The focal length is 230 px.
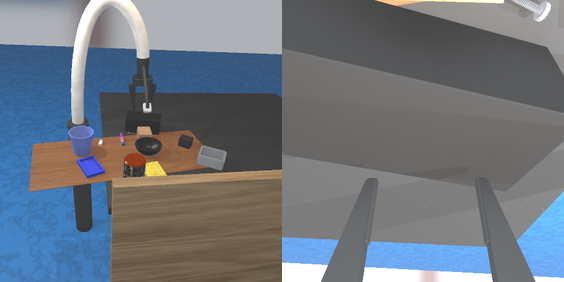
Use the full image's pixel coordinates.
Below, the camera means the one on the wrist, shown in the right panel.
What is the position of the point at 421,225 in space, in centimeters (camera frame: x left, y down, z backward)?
(0.2, 15.1, -40.8)

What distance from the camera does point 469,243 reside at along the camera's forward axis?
476mm

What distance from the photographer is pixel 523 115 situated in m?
0.103

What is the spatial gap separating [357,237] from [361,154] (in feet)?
0.149

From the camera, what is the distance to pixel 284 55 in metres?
0.085

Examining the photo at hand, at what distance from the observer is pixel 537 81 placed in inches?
4.51

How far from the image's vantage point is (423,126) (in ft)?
0.366

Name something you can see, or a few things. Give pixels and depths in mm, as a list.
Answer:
- box [407,91]: 96 mm

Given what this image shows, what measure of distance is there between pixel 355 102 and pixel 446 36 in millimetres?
61

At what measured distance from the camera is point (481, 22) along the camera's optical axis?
0.137 meters

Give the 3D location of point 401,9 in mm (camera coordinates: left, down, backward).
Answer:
(12, -75, -129)

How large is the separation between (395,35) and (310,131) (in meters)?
0.065

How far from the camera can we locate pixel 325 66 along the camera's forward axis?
3.49 inches

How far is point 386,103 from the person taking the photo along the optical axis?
0.333 feet

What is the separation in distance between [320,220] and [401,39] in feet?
1.315
